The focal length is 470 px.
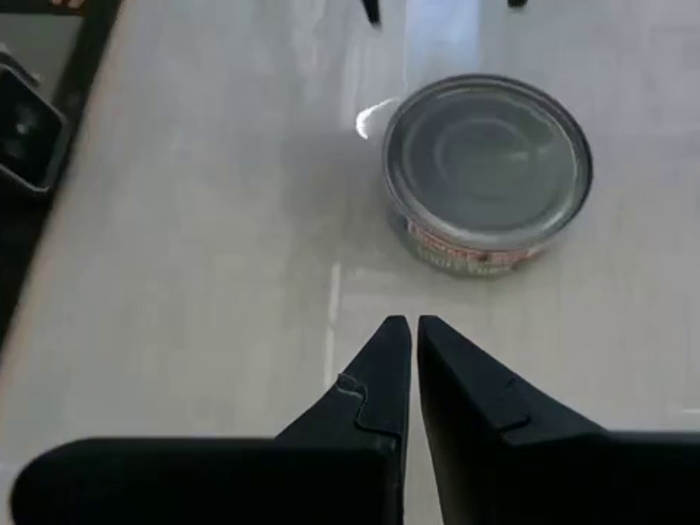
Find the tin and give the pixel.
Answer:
(487, 153)

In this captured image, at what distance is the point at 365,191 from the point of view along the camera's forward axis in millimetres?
231

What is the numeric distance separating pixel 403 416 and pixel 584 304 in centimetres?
16.7

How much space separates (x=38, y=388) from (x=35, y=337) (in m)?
0.023

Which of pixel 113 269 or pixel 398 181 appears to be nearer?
pixel 398 181

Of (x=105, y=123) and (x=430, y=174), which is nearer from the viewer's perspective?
(x=430, y=174)

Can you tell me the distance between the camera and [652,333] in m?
0.194

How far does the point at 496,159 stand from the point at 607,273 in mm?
74

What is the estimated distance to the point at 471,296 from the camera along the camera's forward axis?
0.677ft

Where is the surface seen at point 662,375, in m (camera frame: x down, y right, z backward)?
(0.047, 0.129, -0.187)

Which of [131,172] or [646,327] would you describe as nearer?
[646,327]

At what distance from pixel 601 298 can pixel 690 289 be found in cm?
4.0

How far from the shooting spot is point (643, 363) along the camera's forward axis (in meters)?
0.189

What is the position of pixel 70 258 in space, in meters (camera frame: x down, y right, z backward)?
(-0.002, -0.130, -0.228)

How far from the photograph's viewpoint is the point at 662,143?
0.230 metres

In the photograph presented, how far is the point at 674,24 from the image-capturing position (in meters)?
0.261

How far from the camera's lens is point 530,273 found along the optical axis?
0.209 m

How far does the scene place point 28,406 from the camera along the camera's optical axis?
0.666 feet
